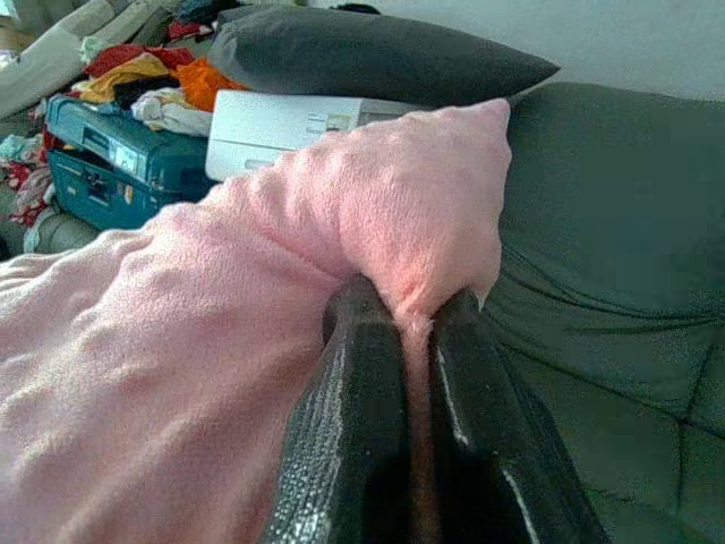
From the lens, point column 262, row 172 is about 14cm away.
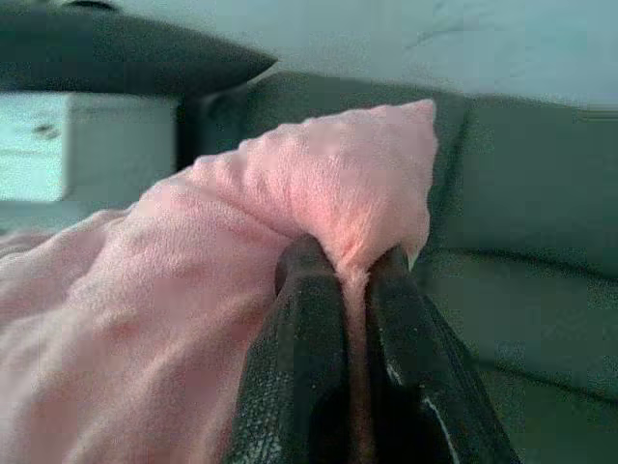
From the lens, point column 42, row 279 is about 11cm away.
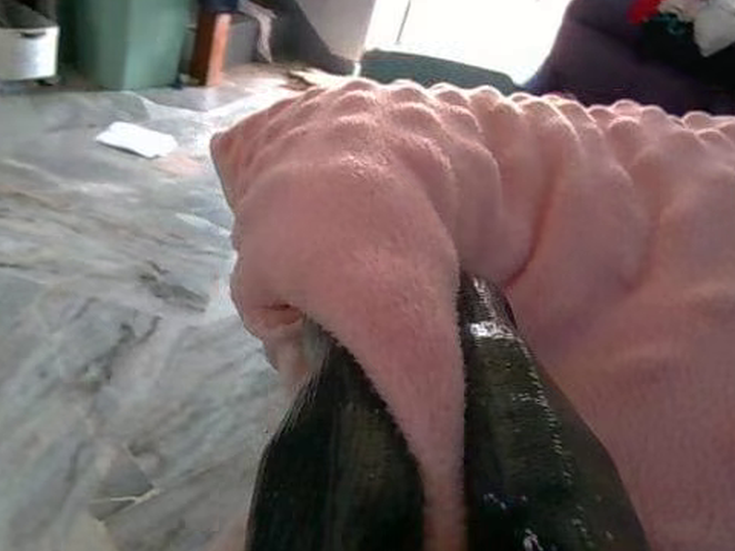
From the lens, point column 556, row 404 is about 6cm away.
